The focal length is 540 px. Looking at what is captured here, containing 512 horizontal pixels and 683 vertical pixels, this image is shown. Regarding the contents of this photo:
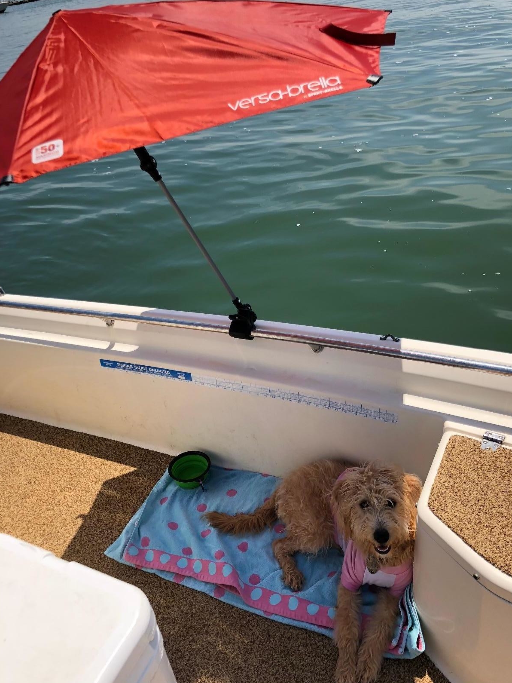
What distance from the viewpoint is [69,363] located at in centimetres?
255

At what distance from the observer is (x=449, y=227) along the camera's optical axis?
4056 millimetres

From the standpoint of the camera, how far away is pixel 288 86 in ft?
5.30

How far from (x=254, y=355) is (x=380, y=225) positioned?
252 cm

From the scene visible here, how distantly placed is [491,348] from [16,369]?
2.59m

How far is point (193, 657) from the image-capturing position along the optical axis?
5.99ft

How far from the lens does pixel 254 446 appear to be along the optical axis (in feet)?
7.64

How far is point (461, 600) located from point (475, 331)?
211cm

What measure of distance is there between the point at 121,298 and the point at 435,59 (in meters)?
6.04

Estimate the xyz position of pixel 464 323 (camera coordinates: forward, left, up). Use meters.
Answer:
(3.27, -1.26, 0.11)

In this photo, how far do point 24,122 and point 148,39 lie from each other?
47 cm

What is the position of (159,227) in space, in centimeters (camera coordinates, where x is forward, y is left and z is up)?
(505, 90, 106)

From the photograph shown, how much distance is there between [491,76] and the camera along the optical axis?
6.43 meters

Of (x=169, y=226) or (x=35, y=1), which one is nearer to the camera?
(x=169, y=226)

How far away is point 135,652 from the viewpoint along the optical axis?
1129 mm

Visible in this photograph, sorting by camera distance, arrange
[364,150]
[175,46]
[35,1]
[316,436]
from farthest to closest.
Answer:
1. [35,1]
2. [364,150]
3. [316,436]
4. [175,46]

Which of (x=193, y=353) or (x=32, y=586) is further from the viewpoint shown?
(x=193, y=353)

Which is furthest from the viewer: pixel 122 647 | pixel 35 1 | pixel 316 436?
pixel 35 1

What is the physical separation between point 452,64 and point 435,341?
5.54 m

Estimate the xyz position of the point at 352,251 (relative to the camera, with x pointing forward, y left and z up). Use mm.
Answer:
(4031, -713, 667)

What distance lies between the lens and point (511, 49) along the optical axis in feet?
23.7

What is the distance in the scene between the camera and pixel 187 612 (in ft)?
6.47

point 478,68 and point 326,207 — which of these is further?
point 478,68
